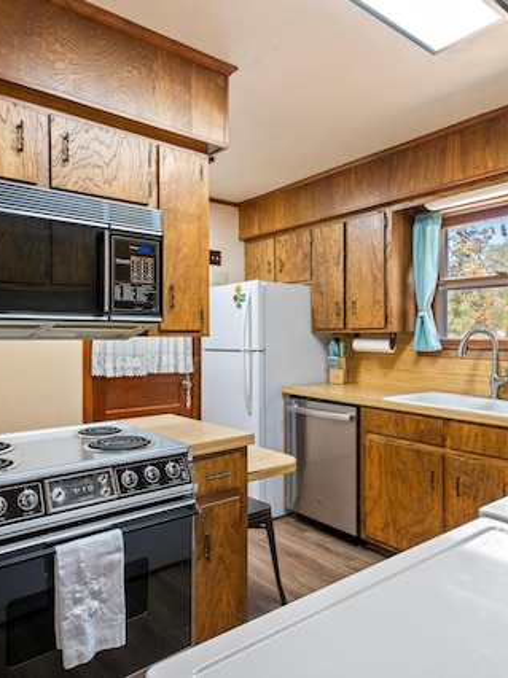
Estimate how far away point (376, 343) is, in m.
3.74
